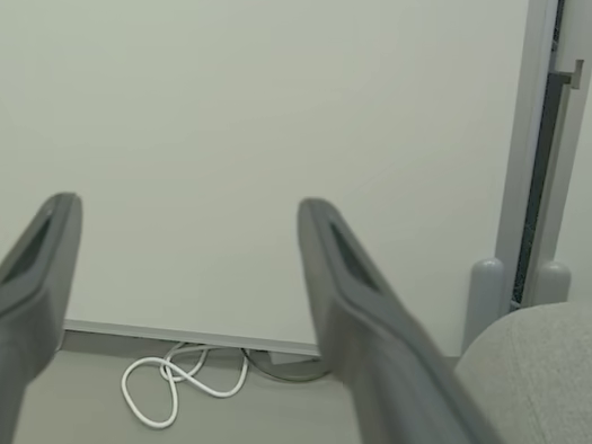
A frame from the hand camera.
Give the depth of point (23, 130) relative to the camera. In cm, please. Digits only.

76.1

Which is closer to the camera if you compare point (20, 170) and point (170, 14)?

point (170, 14)

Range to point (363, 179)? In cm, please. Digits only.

75.8

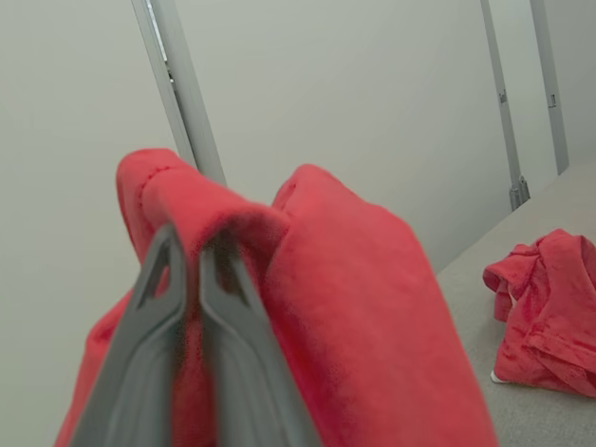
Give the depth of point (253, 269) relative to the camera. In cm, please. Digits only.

9.2

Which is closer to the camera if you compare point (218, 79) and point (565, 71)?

point (218, 79)

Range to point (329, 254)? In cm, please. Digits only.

9.8

